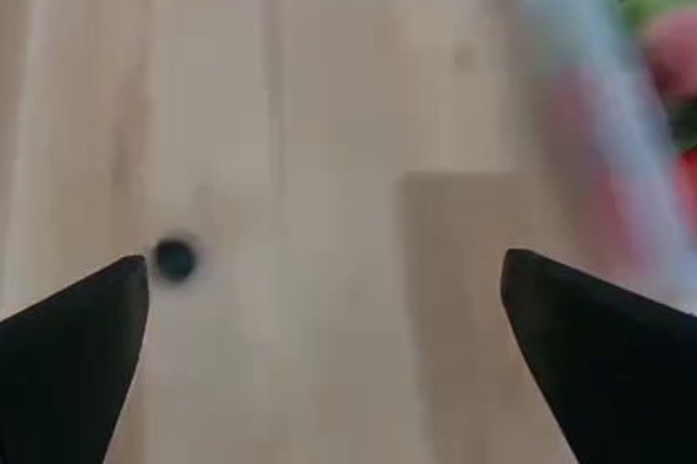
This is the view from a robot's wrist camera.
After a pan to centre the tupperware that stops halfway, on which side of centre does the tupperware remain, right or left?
right

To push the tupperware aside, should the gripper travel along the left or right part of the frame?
right

